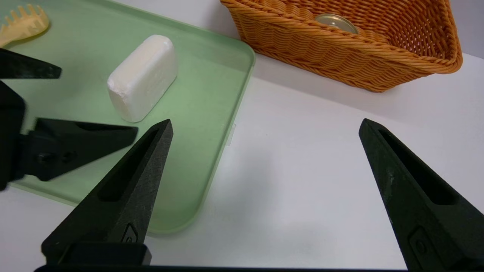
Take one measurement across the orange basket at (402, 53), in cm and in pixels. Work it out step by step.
True size ≈ 24.9 cm
Opposite edges: (251, 46), (459, 46)
Apparent size = 459 - 251 = 208 px
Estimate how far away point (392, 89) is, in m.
0.361
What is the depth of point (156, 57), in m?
0.247
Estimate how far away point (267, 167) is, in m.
0.271
